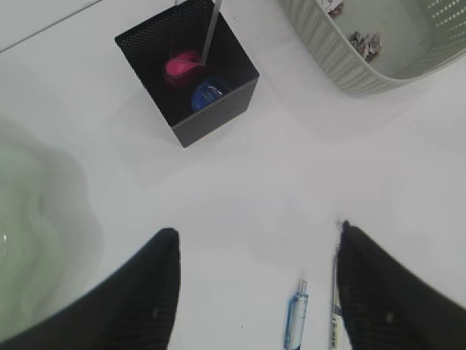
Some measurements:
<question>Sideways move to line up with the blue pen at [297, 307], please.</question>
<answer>right by 38 millimetres</answer>
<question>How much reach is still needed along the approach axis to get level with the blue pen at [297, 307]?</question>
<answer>177 millimetres</answer>
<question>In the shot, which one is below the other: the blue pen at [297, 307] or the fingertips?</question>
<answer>the blue pen at [297, 307]</answer>
